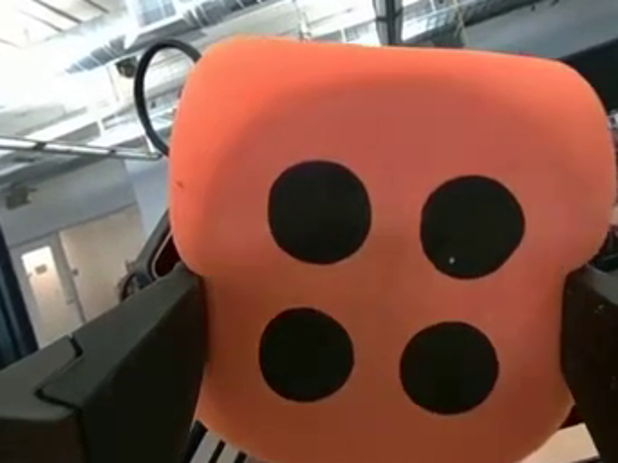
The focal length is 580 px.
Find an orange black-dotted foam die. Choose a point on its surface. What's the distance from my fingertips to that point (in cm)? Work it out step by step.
Where the fingertips would meet: pixel (377, 283), depth ≈ 10.9 cm
Orange black-dotted foam die: pixel (393, 172), depth ≈ 10.0 cm
Ahead = object depth - fingertip depth = 10.0 - 10.9 = -0.9 cm
Right of the fingertips ≈ 0.2 cm
Down from the fingertips ≈ -2.0 cm
Straight-line distance = √(ahead² + right² + down²) = √((-0.9)² + 0.2² + (-2.0)²) = 2.2 cm
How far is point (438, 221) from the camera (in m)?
0.10
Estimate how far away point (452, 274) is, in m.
0.10
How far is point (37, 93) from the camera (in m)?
4.12
